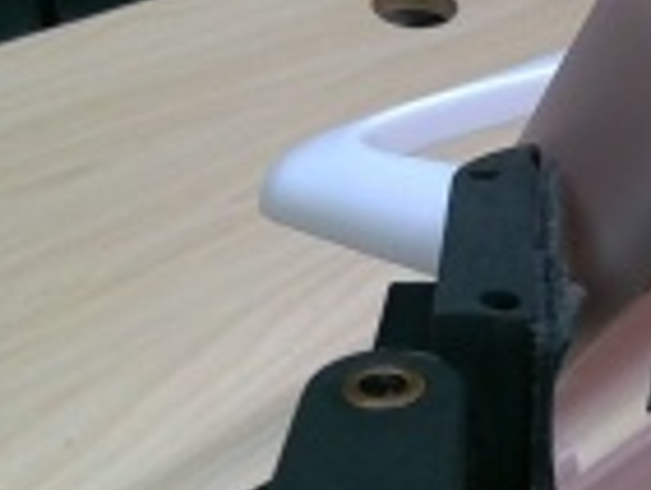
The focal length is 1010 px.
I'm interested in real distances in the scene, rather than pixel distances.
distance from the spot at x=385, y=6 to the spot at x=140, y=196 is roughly 213 millimetres
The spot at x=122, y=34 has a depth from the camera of 558 millimetres.
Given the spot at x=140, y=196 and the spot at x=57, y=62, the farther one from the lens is the spot at x=57, y=62.
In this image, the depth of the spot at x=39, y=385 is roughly 391 millimetres.
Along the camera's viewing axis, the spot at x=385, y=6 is 596 millimetres out.
